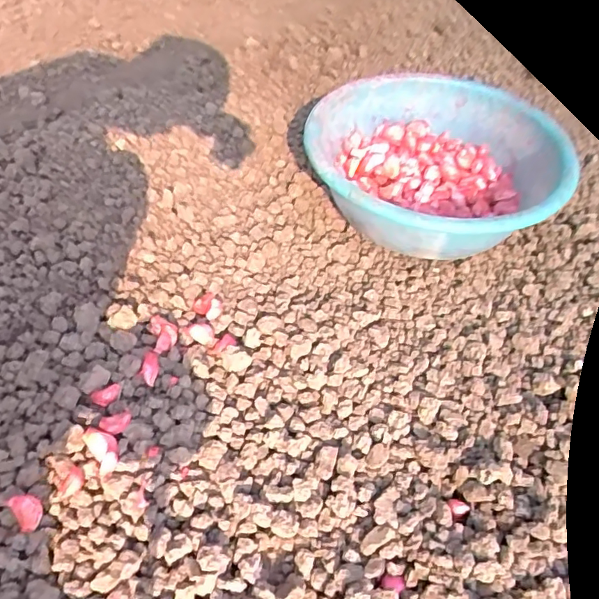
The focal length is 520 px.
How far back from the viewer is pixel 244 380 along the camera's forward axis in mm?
519

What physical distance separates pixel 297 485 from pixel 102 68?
0.960 metres

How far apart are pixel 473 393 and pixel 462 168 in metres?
0.347

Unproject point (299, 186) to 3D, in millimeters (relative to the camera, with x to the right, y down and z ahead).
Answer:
(0, -154, 709)

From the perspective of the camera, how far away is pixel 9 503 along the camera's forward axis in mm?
429

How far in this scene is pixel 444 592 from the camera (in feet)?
1.310

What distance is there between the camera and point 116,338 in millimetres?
538

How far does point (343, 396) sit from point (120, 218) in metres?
0.378

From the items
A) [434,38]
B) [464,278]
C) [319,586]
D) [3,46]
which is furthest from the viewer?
[434,38]

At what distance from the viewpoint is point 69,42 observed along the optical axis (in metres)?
1.027

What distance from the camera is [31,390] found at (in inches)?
19.80

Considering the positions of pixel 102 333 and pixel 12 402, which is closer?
pixel 12 402

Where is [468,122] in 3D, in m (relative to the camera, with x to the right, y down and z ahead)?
(0.241, -0.252, 0.743)

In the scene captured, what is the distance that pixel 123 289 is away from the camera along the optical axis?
0.588 m

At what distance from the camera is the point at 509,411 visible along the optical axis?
0.508 meters

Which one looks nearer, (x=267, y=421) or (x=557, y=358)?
(x=267, y=421)

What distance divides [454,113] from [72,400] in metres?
0.625

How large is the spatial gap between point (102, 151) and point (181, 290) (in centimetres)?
30.6

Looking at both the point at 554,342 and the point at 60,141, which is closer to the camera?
the point at 554,342

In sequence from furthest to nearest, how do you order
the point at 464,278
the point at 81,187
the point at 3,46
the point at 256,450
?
the point at 3,46
the point at 81,187
the point at 464,278
the point at 256,450

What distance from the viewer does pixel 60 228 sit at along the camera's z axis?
645 millimetres

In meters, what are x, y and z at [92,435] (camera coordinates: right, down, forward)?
(-0.182, 0.120, 0.459)

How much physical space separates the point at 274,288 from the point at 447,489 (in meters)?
0.284
